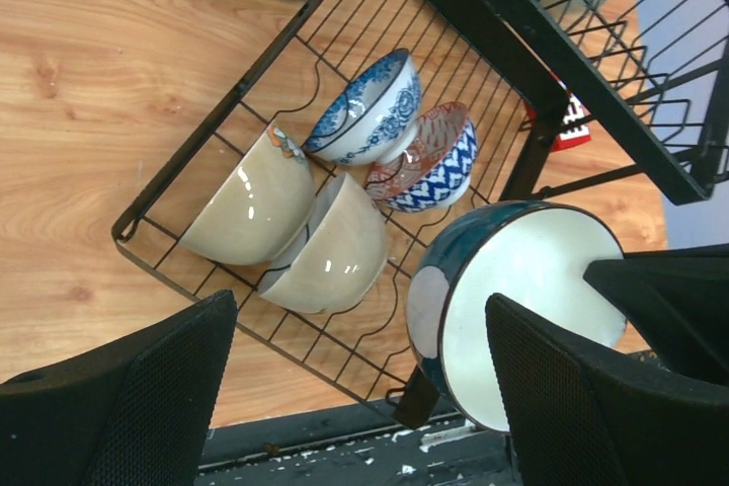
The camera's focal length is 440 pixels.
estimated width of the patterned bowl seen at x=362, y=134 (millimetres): 96
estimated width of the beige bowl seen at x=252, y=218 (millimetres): 60
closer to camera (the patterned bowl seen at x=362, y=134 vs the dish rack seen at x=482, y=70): patterned bowl
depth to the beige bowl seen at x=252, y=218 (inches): 11.1
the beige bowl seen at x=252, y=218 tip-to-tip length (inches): 3.7
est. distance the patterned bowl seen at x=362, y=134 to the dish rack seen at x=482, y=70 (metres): 0.255
